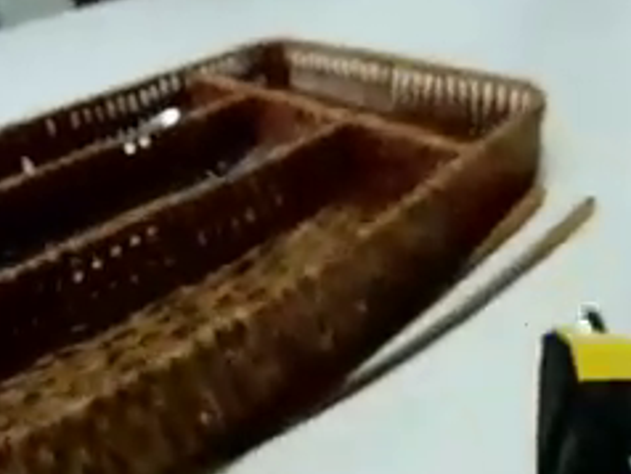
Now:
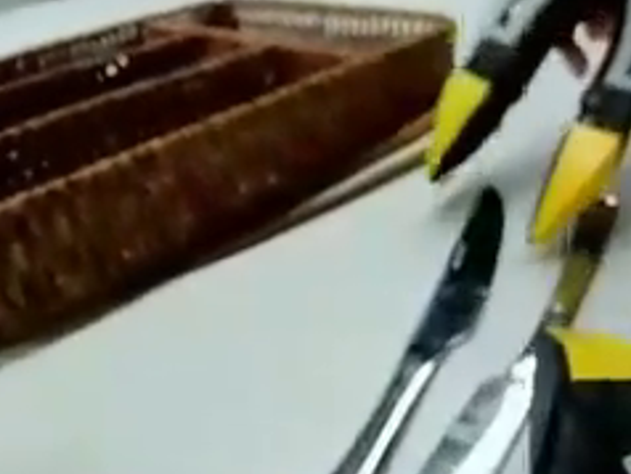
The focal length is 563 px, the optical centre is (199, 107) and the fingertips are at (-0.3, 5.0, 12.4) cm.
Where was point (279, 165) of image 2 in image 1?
[374, 294]
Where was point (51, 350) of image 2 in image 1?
out of view
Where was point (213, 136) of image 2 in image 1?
[306, 288]
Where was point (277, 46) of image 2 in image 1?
[349, 123]
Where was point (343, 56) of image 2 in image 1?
[434, 150]
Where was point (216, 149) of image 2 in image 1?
[308, 300]
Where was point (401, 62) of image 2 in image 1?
[499, 151]
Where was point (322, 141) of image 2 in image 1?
[420, 259]
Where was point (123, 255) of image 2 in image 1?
[201, 421]
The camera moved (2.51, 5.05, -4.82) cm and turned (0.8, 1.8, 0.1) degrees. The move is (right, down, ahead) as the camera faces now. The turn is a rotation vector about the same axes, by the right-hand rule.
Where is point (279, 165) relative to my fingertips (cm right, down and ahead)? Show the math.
Match in image 1: (374, 294)
Lens distortion: too large to triangulate
Depth ≈ 25.1 cm
Right of the camera = (x - centre x) · depth / focal length = (279 - 199) · 25.1 / 563 = 3.6 cm
Down from the camera = (y - centre y) · depth / focal length = (165 - 107) · 25.1 / 563 = 2.6 cm
From the fingertips = (right, down, depth) - fingertips = (3.6, 2.6, 25.1) - (-0.3, 5.0, 12.4) = (3.9, -2.4, 12.7) cm
Between the fingers? no
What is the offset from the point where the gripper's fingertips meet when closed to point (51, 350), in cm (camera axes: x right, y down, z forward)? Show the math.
Match in image 1: out of view, so can't triangulate
Depth ≈ 18.0 cm
Right of the camera ≈ -5.2 cm
Down from the camera ≈ 8.6 cm
From the fingertips = (right, down, depth) - fingertips = (-5.2, 8.6, 18.0) - (-0.3, 5.0, 12.4) = (-4.9, 3.6, 5.6) cm
Between the fingers? no
